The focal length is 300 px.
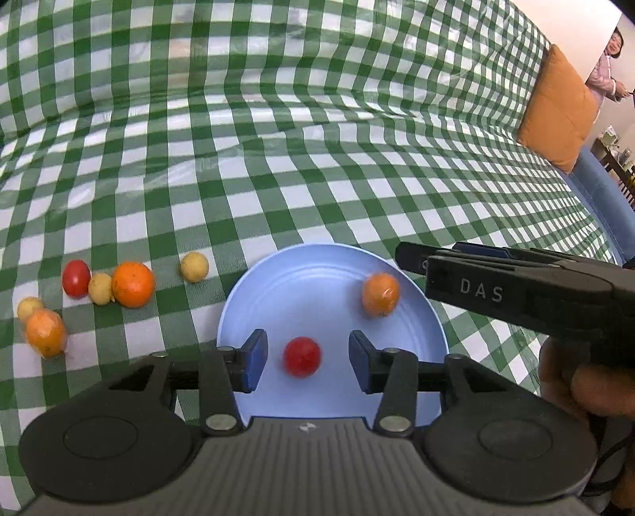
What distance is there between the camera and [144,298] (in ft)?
0.707

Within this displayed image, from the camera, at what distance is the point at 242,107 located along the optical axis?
1.291 feet

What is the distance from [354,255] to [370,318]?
6.2cm

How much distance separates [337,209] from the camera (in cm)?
34.0

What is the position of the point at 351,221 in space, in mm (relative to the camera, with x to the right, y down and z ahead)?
(47, -50, 337)

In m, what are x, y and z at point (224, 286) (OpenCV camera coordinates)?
(-0.077, 0.019, 0.258)

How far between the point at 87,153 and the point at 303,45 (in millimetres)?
376

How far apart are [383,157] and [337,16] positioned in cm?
27.9

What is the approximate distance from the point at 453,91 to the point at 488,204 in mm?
337

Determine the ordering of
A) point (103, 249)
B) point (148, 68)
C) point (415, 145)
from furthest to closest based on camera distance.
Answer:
point (415, 145), point (148, 68), point (103, 249)

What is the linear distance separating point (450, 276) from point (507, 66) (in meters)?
0.899

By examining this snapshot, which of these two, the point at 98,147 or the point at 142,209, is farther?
the point at 98,147

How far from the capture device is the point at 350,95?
0.510 m

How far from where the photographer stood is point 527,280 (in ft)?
0.291

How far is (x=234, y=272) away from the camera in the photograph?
10.54 inches

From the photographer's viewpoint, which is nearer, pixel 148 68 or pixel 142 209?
pixel 142 209

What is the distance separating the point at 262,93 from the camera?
0.441m

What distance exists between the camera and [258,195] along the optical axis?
31.7 centimetres

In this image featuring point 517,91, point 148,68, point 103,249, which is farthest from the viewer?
point 517,91

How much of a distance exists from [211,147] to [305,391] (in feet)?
1.005

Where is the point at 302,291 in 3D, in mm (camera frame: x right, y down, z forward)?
(-7, 24, 265)

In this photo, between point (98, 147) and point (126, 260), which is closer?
point (126, 260)

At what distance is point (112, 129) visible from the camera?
0.315 meters
